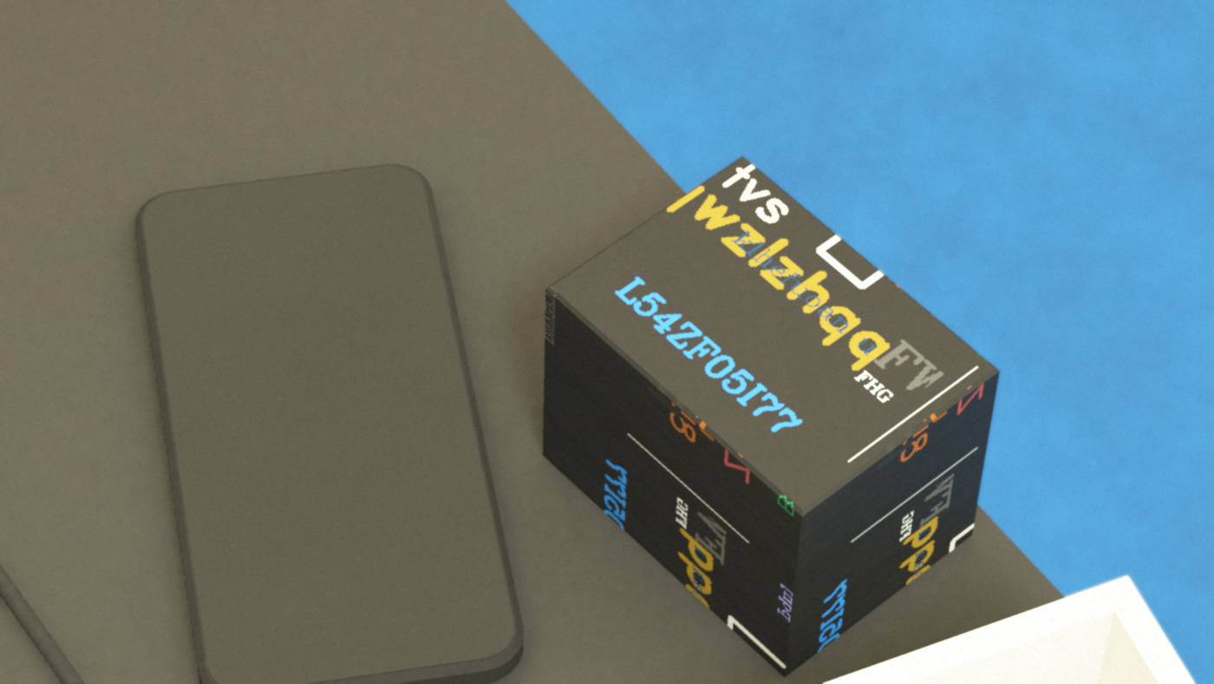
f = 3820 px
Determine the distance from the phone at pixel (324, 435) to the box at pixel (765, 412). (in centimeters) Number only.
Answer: 11.1
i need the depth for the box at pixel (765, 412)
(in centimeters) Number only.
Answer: 78.1
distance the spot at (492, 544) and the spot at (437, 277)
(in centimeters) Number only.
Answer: 7.5
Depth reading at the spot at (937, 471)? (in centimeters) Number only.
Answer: 80.1
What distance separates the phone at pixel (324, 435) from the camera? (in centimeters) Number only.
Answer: 84.0
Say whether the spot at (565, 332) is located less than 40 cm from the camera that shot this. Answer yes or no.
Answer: no
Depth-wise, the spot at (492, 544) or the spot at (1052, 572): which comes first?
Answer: spot at (492, 544)
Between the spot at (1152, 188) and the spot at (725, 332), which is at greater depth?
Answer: spot at (1152, 188)
